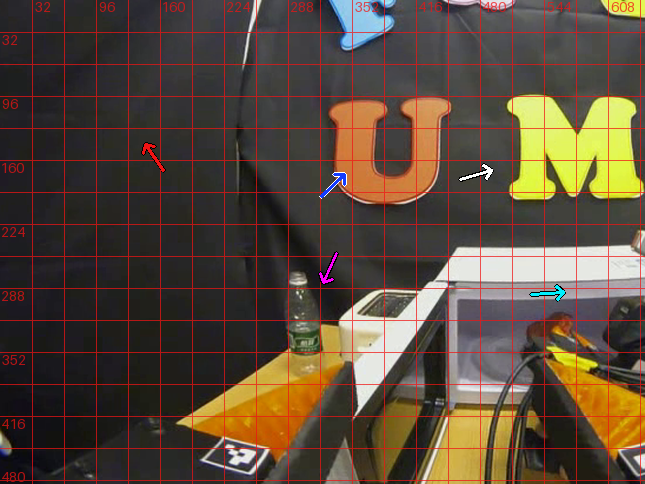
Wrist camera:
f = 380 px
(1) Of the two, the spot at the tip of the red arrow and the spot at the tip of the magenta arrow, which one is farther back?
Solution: The spot at the tip of the magenta arrow
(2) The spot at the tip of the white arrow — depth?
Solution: 777 millimetres
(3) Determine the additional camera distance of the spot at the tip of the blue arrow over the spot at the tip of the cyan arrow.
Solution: 525 millimetres
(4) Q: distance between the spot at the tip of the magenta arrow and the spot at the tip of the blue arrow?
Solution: 305 millimetres
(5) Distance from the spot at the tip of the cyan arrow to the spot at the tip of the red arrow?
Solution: 854 millimetres
